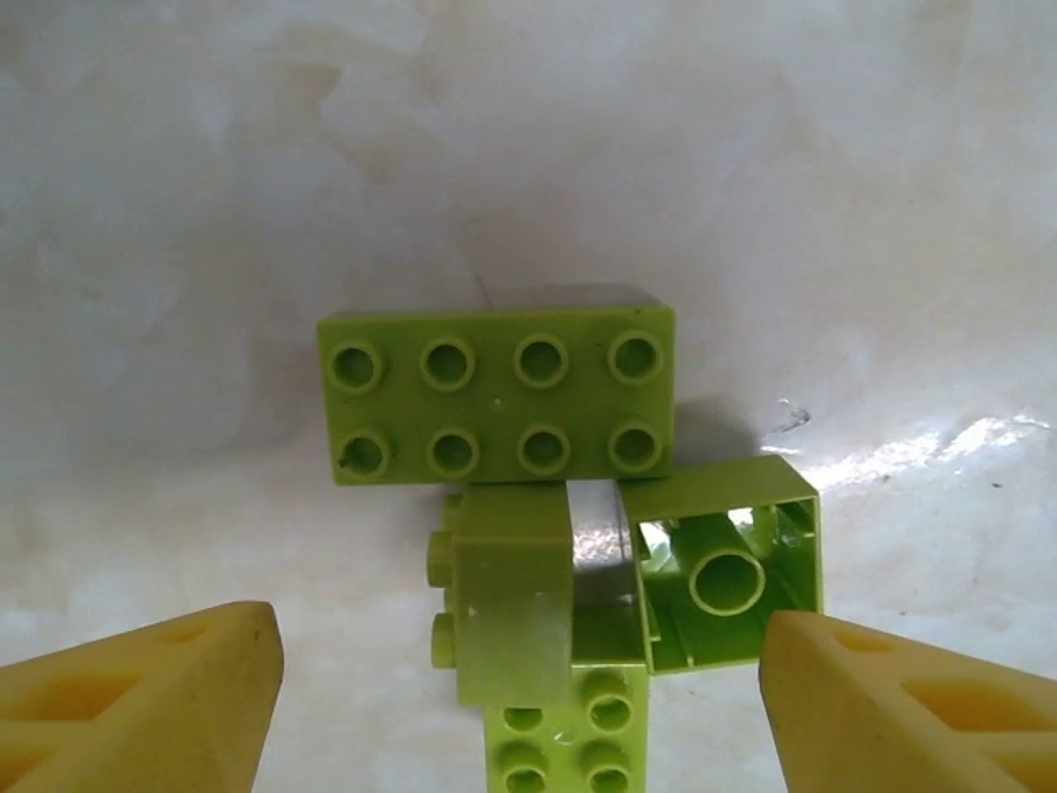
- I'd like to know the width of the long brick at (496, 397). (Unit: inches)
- about 1.2 in
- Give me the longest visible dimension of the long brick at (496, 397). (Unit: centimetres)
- about 6.2 cm
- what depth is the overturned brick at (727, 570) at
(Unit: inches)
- about 4.5 in
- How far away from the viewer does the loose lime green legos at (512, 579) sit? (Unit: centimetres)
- about 10.2 cm
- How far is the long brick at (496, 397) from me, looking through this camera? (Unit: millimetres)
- about 115 mm
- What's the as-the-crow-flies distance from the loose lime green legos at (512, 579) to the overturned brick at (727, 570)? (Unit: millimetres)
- about 40 mm
